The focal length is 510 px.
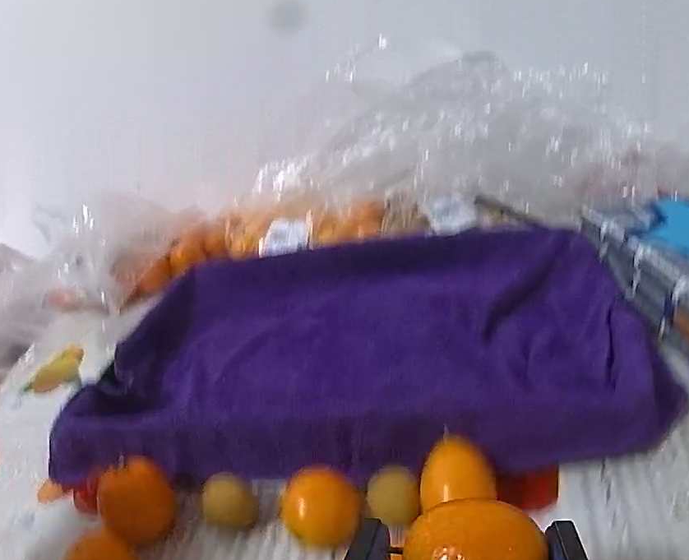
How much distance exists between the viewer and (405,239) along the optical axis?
15.62 inches

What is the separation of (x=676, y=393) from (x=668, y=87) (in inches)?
15.59

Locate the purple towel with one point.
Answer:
[375, 357]

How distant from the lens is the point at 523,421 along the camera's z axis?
19.9 cm

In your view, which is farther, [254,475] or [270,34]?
[270,34]

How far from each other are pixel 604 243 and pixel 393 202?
0.707 ft

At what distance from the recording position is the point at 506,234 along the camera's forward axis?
0.371m

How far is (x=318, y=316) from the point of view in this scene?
379 mm

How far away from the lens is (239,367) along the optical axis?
340 millimetres

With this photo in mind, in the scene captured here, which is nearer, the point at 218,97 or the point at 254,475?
the point at 254,475

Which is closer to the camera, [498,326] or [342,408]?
[342,408]

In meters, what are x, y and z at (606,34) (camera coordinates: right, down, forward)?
(0.247, -0.277, 0.441)

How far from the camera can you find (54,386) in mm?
403

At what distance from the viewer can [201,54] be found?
539 mm

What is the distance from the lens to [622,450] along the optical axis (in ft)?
0.633

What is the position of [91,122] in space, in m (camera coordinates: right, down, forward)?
(-0.343, -0.226, 0.597)

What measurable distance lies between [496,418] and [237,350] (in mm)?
212

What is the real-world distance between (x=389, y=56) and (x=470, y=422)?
0.426m
